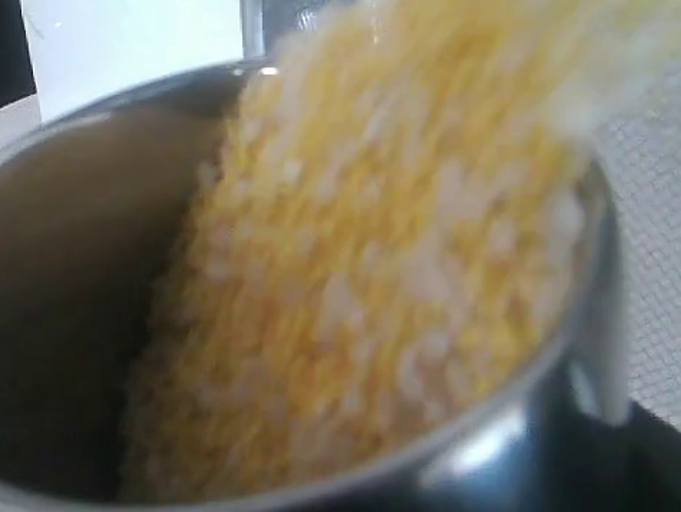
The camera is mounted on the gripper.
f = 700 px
Question: Based on this photo, what's the distance between the point at (641, 228) and the point at (628, 124)? In cm, please. Leave out the unit.
Answer: 2.5

Question: How far back from the lens is the point at (668, 230)? In cm, please. Leave out the unit.
Answer: 16.6

Question: At what distance from the camera does the point at (644, 309) appear? In cm, please. Leave out the unit.
Answer: 17.6

Question: Distance of the point at (668, 281) from the lens? In cm, please. Leave out the unit.
Answer: 16.9

Question: please estimate depth for the point at (60, 35)
In cm, please. Leave out the unit.
Answer: 45.9

Question: How far does the point at (628, 124) lie from the point of view of this shot? In cm, please. Leave out the unit.
Answer: 16.2

Question: Camera-to-point at (637, 270) range? In cm, please. Leave out the unit.
Answer: 17.4

Question: Measure how far the point at (60, 35) and the point at (668, 230) are from each other. In cm, please. Leave out the unit.
Answer: 41.9

